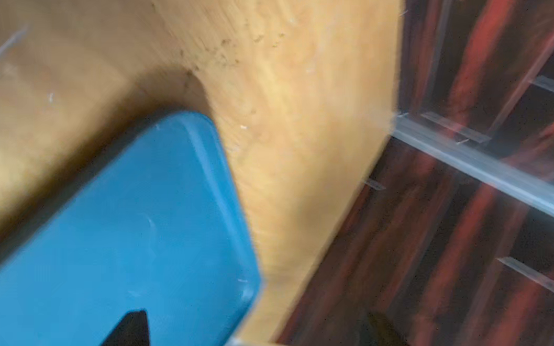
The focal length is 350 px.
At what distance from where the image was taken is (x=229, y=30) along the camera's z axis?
6.81 inches

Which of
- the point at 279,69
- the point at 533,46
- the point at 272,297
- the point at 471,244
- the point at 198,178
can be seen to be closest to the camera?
the point at 198,178

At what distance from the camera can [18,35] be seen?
0.09 m

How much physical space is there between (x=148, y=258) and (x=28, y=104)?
120 mm

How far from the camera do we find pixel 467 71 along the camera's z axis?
48.4 centimetres

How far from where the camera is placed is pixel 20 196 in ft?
0.39

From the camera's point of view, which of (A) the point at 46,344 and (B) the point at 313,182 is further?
(B) the point at 313,182

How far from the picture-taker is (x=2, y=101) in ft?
0.33

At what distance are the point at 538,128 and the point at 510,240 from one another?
0.23 meters

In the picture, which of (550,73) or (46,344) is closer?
(46,344)

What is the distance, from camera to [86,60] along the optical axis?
0.12m

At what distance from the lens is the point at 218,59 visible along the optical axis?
17.7 cm

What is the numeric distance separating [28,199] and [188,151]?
8.0 cm

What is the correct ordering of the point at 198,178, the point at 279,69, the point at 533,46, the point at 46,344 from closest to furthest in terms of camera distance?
the point at 46,344, the point at 198,178, the point at 279,69, the point at 533,46

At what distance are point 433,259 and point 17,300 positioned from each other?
2.232 ft

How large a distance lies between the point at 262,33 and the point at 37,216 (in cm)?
14.2

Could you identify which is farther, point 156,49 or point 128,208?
point 128,208

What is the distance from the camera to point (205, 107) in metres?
0.19

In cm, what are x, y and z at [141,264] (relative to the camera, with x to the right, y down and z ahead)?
(-7.8, 4.8, 20.2)

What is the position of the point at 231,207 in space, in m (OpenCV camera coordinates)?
(-0.033, 0.022, 0.255)

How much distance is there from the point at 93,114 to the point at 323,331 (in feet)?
2.15

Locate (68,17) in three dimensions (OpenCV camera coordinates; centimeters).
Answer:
(-6.7, -4.7, 10.3)

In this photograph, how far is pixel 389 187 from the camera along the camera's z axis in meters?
0.73
